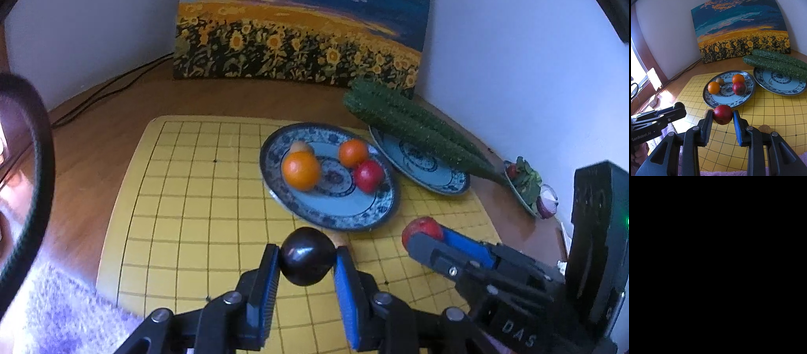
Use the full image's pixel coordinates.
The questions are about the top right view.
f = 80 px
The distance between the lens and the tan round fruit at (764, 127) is 0.110 m.
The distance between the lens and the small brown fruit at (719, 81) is 0.244 m.
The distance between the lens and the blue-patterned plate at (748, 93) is 0.192 m.
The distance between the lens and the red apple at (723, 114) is 0.109 m.
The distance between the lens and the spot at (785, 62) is 0.179 m.
